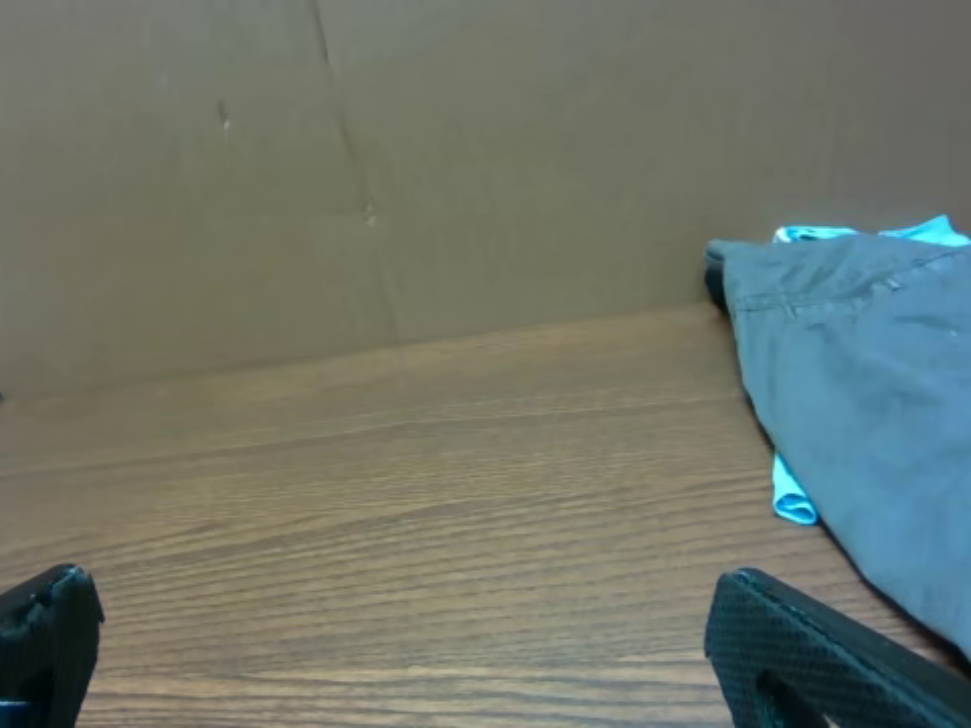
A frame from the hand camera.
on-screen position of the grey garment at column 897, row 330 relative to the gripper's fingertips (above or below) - above
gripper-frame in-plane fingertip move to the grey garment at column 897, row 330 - 30.2 cm to the right, 7.7 cm down
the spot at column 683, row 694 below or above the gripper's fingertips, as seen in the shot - below
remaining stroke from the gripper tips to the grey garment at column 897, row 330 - 30.2 cm
